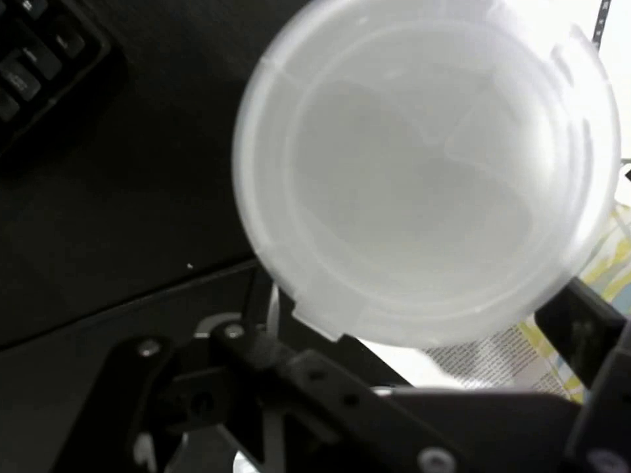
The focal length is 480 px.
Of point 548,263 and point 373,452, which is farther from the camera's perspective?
point 548,263

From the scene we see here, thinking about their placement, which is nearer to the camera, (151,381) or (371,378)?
(151,381)

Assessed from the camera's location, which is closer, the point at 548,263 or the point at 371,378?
the point at 548,263

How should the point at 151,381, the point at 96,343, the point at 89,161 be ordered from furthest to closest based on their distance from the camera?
the point at 96,343 > the point at 89,161 > the point at 151,381

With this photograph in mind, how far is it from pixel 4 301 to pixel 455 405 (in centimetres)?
39.4

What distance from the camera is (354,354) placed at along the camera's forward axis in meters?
0.393

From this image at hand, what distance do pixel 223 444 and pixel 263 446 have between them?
1.165ft

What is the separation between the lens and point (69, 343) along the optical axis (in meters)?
0.391

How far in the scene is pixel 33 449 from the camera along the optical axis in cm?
42.7

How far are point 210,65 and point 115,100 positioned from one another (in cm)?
7.0

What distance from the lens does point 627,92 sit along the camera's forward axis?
1.010ft

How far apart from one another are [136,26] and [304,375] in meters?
0.303

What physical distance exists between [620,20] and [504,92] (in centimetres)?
23.4

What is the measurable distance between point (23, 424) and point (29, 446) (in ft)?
0.077

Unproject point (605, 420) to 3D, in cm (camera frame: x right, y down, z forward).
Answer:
(4.7, 3.0, 7.9)

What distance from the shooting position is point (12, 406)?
0.412 meters

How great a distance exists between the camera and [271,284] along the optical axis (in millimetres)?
146

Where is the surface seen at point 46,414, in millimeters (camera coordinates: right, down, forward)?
(-230, 153, 414)

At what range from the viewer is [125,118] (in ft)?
1.102

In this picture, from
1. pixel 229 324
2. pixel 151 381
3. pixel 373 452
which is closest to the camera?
pixel 373 452

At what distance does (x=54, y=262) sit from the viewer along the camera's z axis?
369mm

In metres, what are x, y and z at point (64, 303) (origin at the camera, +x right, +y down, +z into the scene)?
(-0.196, 0.052, 0.379)

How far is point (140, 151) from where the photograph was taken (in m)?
0.343
